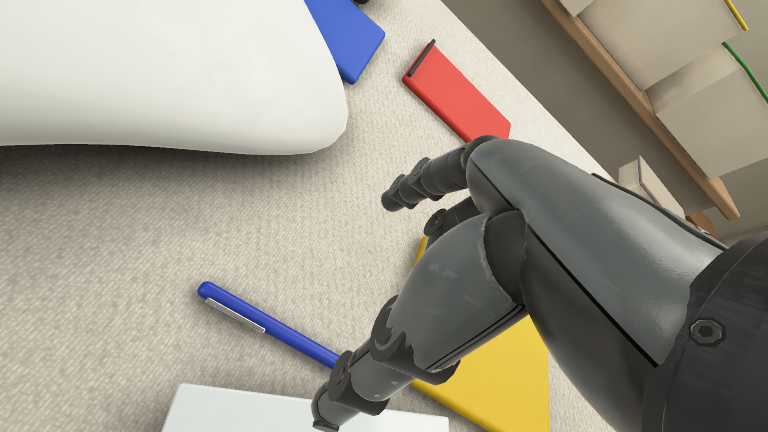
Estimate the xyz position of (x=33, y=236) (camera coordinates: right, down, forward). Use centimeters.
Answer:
(-23.0, 1.3, 22.1)

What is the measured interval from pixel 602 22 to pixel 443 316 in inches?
51.90

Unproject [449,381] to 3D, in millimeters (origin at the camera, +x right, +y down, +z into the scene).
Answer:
(67, 169, 344)

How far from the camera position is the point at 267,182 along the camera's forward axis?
0.336 meters

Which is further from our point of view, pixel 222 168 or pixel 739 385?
pixel 222 168

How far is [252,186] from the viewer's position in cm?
32.5

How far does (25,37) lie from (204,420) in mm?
224

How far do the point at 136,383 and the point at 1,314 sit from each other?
8.5 cm

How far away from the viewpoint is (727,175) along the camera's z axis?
1.974m

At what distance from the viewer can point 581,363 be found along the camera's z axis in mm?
60

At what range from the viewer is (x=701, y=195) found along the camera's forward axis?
138.2 cm

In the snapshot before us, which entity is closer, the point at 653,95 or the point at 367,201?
the point at 367,201

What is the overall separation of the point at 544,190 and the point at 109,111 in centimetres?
23.1

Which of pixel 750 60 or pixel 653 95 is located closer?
pixel 653 95

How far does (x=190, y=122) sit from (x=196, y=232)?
0.096 meters

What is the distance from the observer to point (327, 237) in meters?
0.349

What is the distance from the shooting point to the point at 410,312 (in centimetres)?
9.8

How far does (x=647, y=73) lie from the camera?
1.103 meters

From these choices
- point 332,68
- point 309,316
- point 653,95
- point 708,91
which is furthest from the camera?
point 653,95

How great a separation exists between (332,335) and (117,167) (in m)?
0.224

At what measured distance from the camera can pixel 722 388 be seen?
4.1cm

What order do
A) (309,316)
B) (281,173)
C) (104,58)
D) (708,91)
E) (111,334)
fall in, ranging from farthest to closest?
(708,91)
(281,173)
(309,316)
(111,334)
(104,58)

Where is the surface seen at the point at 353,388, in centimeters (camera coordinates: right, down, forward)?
(-1.1, 6.1, 11.9)
